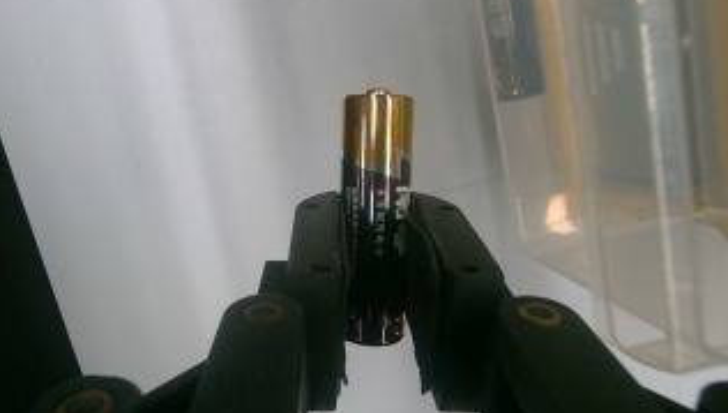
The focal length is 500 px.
- closer to camera: the point at (286, 218) or the battery at (376, 208)?
- the battery at (376, 208)
- closer to camera: the point at (696, 151) or the point at (464, 114)?
- the point at (696, 151)
- Estimate the distance that separates the point at (194, 185) and the battery at (376, 208). Use inches.
- about 7.3 in
- Camera distance of the point at (35, 181) in inches?
- about 9.7 in
- Now find how far the point at (464, 114) is from the point at (696, 151). Use inches.
- about 4.7 in
- 20 in — is the point at (302, 144) closer than that to the camera? Return a boolean.
- true
- From this vantage point, how far off is the point at (153, 128) in inches?
- about 10.0 in
- How far from the camera would you say the point at (194, 185) is in inches?
- about 10.3 in
